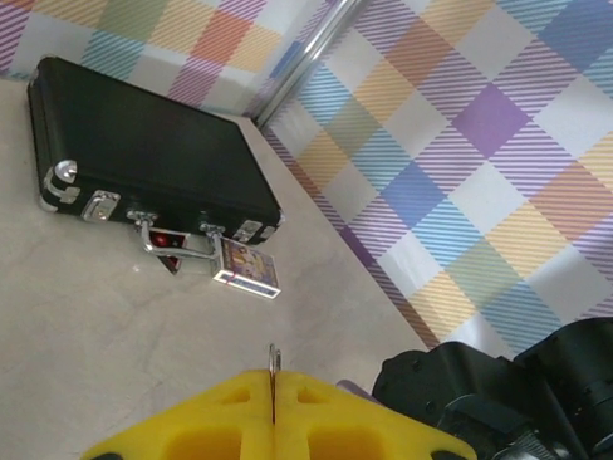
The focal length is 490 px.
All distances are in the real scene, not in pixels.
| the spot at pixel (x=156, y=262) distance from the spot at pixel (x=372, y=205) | 19.6 in. |
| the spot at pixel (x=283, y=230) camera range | 29.8 in. |
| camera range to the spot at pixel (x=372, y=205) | 36.7 in. |
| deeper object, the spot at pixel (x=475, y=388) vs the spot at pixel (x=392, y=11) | The spot at pixel (x=392, y=11). |
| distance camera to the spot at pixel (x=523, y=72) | 30.6 in. |
